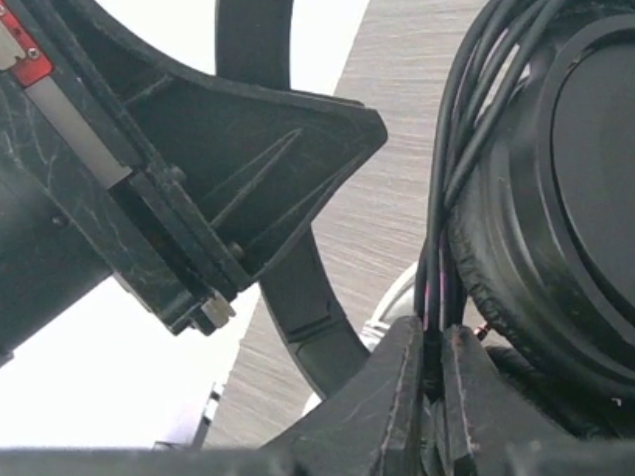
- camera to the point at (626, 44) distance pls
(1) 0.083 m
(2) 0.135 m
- 2
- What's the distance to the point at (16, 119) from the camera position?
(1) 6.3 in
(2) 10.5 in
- 1
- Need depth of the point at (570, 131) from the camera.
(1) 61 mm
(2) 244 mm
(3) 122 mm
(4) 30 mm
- 3
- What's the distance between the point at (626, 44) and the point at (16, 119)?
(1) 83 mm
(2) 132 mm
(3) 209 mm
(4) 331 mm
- 2
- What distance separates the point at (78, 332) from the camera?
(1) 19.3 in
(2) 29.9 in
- 2
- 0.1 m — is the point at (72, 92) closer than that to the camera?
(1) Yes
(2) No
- 2
